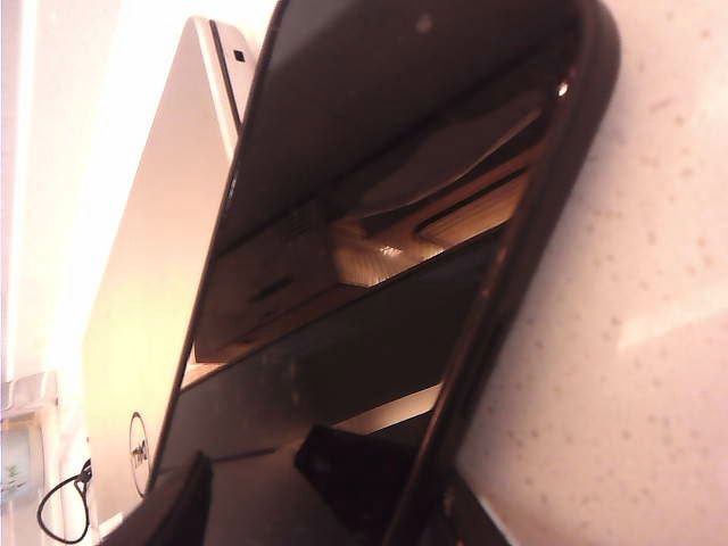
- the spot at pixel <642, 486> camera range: 7.3 centimetres
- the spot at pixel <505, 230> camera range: 7.5 centimetres
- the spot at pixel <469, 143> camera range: 8.1 centimetres
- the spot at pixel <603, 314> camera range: 7.6 centimetres
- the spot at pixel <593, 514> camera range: 7.8 centimetres
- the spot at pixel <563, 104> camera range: 6.9 centimetres
